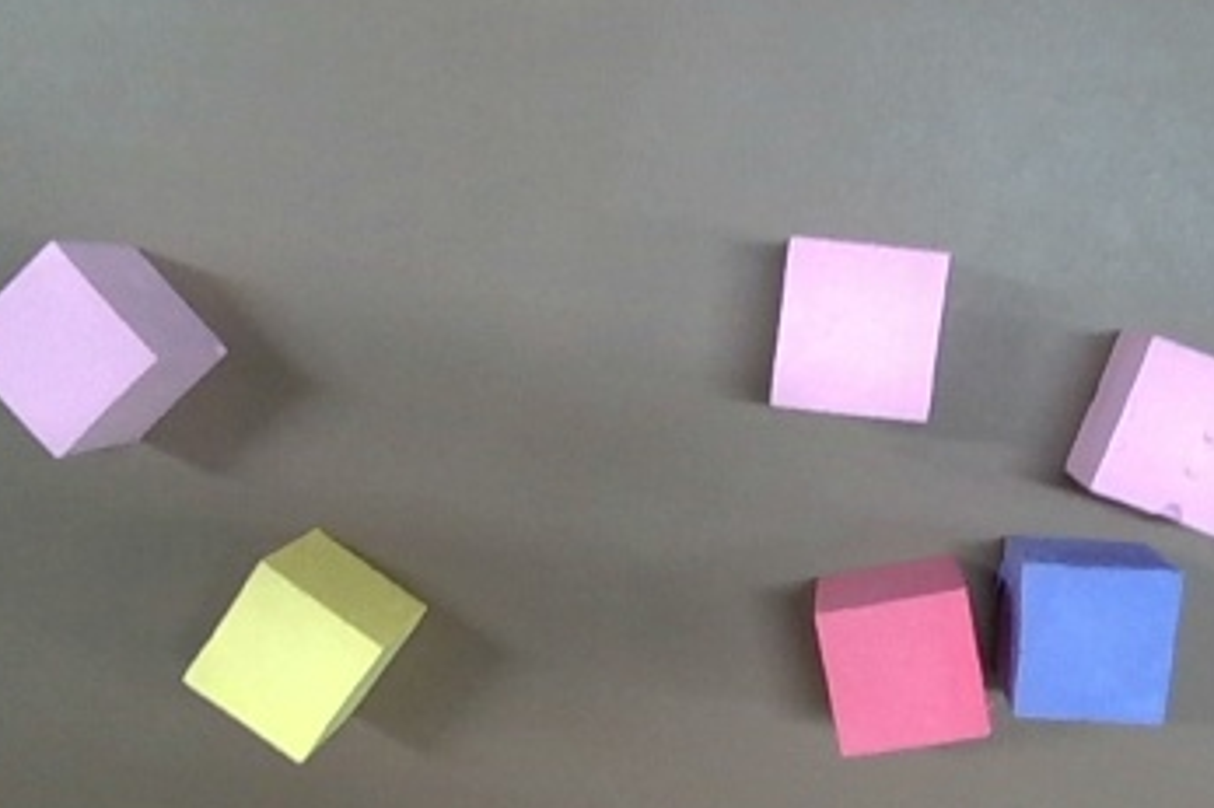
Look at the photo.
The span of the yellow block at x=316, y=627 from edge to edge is 0.062 m.
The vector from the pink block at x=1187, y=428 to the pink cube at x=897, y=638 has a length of 0.133 m.
